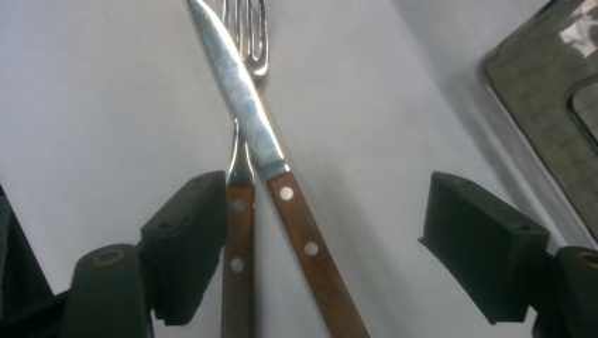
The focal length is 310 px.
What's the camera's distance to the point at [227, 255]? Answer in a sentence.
The z-distance from the camera to the point at [227, 255] is 14.2 centimeters.
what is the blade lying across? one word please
fork
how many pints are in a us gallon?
eight pints
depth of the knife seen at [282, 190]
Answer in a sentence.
The photo places the knife seen at [282, 190] at a depth of 14.3 centimeters.
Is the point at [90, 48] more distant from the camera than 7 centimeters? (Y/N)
Y
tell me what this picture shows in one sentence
a knife and a fork with wooden handles lie crossed on a pale surface, with dark gripper fingers at the bottom and a shiny metallic object at the upper right.
